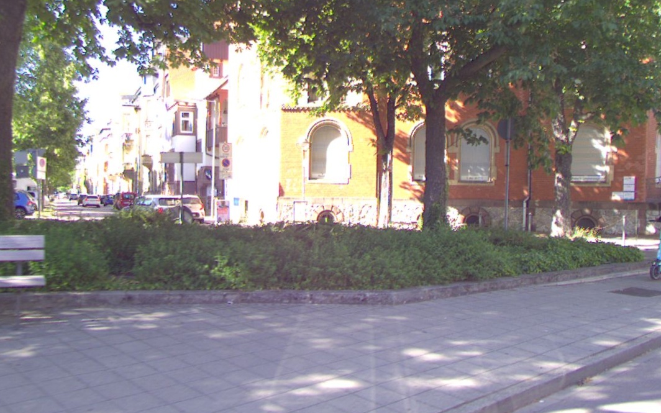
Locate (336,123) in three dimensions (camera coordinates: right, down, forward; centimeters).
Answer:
(22, -357, 2758)

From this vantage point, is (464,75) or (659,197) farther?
(659,197)

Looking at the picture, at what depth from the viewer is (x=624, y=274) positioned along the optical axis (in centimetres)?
1289

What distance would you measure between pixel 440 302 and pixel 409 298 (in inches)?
15.3

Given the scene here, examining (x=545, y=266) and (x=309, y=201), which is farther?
(x=309, y=201)

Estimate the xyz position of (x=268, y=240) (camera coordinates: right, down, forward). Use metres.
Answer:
(-0.93, 0.48, 9.04)

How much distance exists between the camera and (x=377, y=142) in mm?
27605

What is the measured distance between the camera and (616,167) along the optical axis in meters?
26.5

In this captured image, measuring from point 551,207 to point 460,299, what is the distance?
2018cm

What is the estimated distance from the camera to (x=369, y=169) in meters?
27.6

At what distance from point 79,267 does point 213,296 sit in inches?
63.9

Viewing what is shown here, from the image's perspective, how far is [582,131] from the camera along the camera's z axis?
27068mm

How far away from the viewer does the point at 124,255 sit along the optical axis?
914 centimetres

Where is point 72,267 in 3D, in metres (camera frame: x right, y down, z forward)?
(-3.04, 0.69, 7.01)

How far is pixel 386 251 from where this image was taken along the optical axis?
8.50 meters

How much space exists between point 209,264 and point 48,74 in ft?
115

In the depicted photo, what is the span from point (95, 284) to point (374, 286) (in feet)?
11.5

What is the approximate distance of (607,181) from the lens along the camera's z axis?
26615 millimetres

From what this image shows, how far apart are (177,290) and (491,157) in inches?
891

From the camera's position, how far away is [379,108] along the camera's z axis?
24.5 m

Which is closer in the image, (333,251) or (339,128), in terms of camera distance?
(333,251)

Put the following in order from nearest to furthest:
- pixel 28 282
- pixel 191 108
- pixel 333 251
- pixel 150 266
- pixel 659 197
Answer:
pixel 28 282 < pixel 150 266 < pixel 333 251 < pixel 659 197 < pixel 191 108

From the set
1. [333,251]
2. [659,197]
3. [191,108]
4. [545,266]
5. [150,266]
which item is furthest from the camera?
[191,108]
